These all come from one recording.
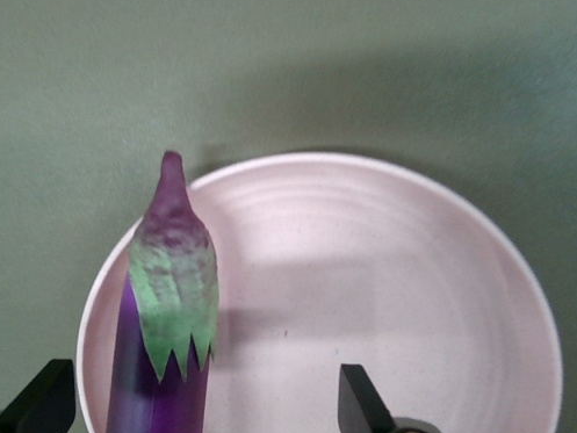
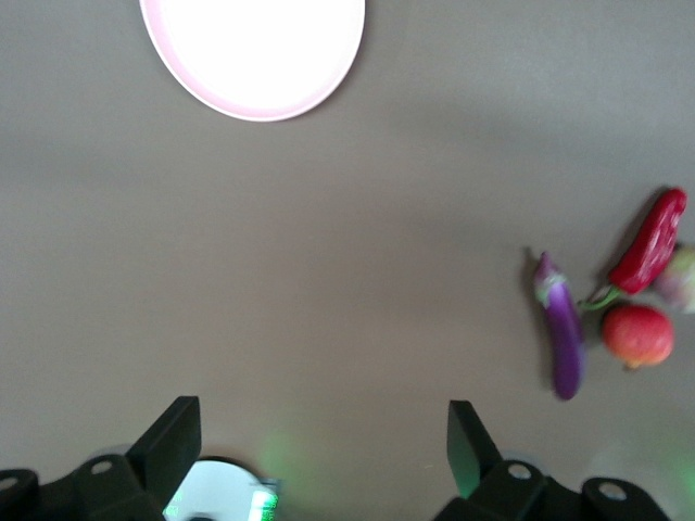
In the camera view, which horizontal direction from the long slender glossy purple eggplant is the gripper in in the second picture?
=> left
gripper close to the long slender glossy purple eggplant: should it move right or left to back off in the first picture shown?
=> right
